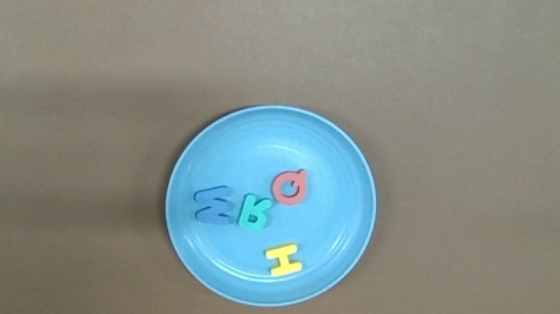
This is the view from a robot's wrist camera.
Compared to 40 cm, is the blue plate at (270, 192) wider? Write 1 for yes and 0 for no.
0
